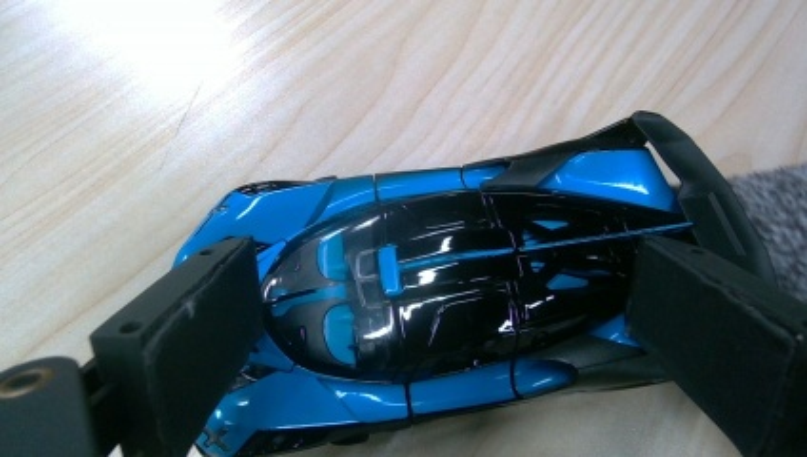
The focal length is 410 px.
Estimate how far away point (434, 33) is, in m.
0.172
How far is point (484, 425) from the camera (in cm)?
11.0
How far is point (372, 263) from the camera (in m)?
0.096
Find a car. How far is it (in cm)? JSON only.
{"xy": [444, 273], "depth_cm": 9.2}
